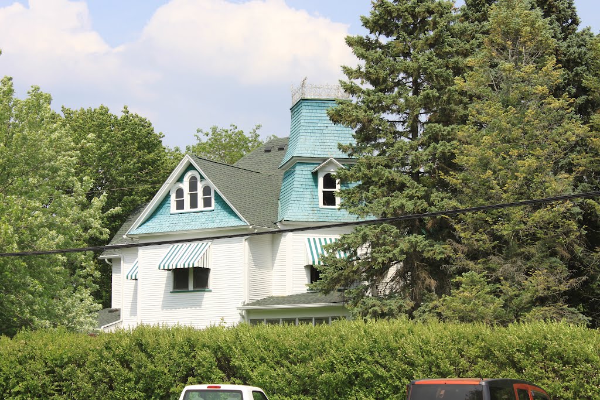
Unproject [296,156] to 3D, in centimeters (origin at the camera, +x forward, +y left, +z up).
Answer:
(3316, 17, 199)

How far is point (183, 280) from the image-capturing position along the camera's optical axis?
105 feet

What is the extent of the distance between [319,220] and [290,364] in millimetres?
13906

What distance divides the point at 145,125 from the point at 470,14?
1156 inches

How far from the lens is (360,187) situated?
2580cm

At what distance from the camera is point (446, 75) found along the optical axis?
25.4 meters

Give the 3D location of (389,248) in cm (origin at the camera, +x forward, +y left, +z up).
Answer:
(2458, -306, -165)

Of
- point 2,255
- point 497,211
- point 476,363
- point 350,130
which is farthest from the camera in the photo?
point 350,130

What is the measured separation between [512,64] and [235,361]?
44.4 feet

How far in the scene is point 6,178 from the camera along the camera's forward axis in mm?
30375

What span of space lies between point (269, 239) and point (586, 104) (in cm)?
1429

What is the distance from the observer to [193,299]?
31594mm

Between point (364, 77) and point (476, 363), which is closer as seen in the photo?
point (476, 363)

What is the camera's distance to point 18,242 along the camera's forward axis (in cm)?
2875

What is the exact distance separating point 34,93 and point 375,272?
17.0 metres

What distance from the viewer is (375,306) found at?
973 inches

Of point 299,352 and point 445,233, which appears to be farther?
point 445,233

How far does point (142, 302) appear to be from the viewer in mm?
32875

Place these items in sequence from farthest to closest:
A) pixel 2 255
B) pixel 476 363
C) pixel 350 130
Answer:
pixel 350 130 > pixel 2 255 > pixel 476 363

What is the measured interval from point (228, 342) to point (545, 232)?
1104cm

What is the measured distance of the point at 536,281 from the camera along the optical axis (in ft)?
71.6

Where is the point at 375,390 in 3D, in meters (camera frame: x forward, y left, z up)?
(17.56, -1.84, -4.62)

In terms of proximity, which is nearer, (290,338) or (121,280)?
(290,338)
